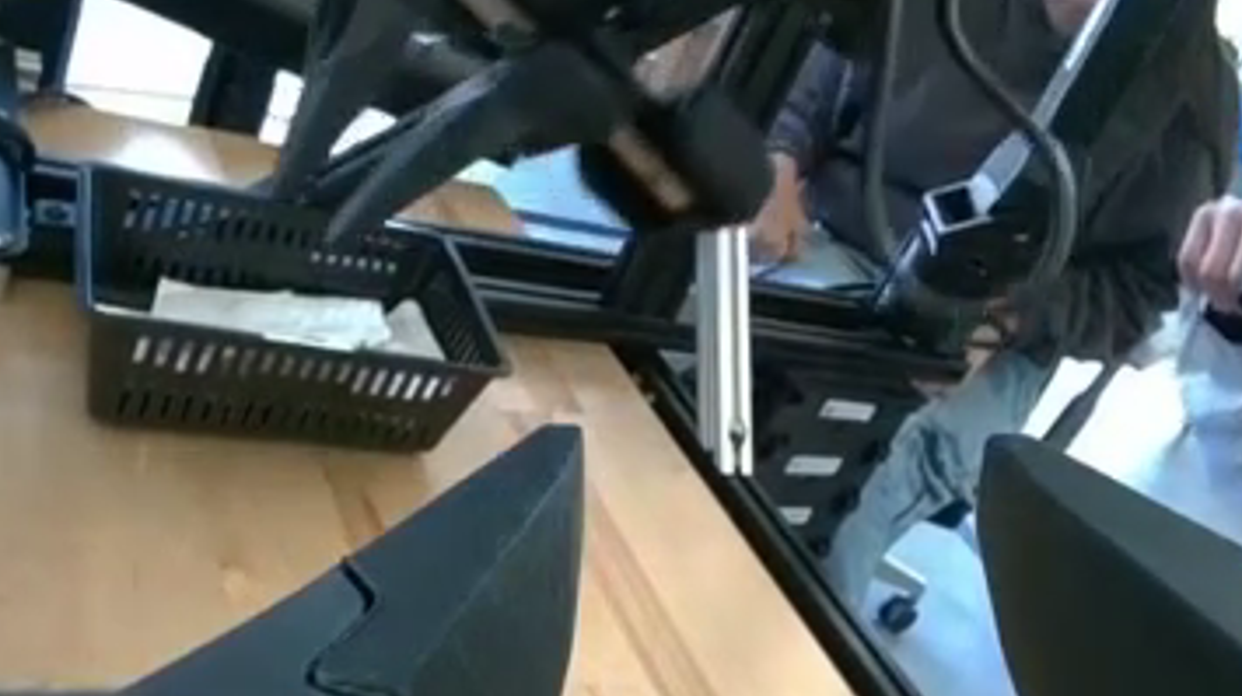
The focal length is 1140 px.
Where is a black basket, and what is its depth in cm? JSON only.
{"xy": [187, 375], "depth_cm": 39.5}
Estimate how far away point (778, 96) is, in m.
0.582
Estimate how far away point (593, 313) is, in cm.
61.4
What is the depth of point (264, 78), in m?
0.729
